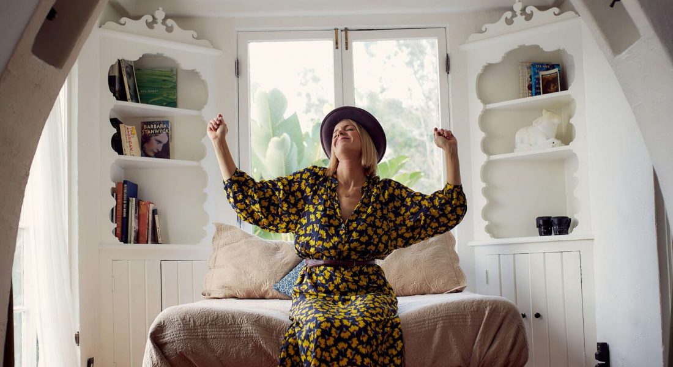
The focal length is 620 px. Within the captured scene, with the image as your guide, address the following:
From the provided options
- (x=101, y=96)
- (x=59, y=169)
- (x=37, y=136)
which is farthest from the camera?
(x=101, y=96)

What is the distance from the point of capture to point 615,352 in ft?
10.8

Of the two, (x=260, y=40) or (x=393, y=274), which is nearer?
(x=393, y=274)

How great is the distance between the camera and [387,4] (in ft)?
12.9

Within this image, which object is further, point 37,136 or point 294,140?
point 294,140

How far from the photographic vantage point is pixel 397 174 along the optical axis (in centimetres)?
401

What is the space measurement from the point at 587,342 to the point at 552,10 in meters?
1.96

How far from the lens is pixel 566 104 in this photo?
396 centimetres

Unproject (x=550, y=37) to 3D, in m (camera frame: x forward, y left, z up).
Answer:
(3.77, -1.31, 0.89)

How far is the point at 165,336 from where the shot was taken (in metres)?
2.27

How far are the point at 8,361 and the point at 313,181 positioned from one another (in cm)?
150

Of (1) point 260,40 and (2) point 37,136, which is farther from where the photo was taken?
(1) point 260,40

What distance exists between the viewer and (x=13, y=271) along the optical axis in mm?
2855

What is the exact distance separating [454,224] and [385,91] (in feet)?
5.36

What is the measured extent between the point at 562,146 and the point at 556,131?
198 mm

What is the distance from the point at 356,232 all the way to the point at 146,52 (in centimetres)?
205

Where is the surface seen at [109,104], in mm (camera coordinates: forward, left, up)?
(3676, 1350, 467)

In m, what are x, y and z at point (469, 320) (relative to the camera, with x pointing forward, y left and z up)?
(2.39, -0.51, -0.53)

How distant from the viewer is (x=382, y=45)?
4062mm

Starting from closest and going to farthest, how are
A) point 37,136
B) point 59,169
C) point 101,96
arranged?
point 37,136
point 59,169
point 101,96

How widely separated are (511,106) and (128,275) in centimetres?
256

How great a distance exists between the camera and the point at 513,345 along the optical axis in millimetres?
2383

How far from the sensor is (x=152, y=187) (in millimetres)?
4027
